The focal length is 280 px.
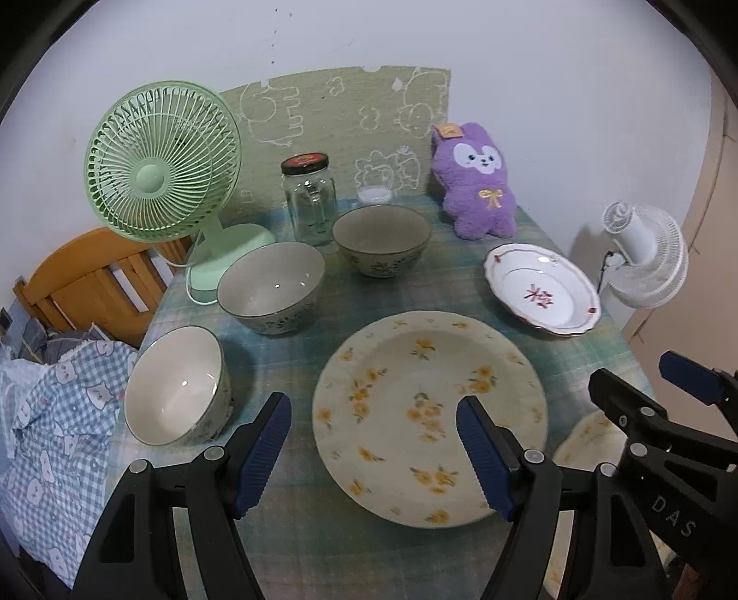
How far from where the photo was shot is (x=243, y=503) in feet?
0.198

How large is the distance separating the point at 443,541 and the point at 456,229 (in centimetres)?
43.3

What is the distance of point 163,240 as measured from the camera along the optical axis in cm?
29.5

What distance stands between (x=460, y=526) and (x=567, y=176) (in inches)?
28.64

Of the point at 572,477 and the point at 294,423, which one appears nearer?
the point at 572,477

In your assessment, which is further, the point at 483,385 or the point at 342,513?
the point at 483,385

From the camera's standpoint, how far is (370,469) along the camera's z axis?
0.196 m

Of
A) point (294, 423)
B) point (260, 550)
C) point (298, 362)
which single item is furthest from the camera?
point (298, 362)

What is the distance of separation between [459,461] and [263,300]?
27.7 centimetres

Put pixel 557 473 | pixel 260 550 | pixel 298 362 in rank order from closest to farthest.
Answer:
pixel 557 473, pixel 260 550, pixel 298 362

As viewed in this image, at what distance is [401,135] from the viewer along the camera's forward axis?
43.8 cm

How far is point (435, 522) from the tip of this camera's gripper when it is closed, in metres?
0.121

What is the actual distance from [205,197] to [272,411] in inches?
11.93

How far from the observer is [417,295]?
1.179ft

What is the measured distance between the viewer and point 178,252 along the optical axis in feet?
1.642

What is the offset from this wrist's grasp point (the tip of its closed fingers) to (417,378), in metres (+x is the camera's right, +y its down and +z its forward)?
(0.044, 0.020, 0.141)

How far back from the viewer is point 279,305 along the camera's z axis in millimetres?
332

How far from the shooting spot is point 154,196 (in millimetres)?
227

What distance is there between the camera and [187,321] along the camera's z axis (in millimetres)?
351

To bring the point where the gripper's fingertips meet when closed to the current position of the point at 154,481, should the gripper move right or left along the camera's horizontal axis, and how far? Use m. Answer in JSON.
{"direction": "left", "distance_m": 0.066}

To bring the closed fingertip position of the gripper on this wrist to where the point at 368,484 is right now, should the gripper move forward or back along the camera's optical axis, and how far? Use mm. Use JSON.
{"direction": "forward", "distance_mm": 54}

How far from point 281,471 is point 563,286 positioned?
0.431 meters

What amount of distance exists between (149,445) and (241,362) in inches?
6.05

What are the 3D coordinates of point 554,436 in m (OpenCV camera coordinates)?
(0.181, 0.114, 0.222)

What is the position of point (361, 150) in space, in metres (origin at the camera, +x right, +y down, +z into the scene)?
(-0.020, -0.316, 0.454)

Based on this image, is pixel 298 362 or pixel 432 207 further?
pixel 432 207

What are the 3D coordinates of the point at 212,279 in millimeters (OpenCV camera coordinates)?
(-249, -67, 391)
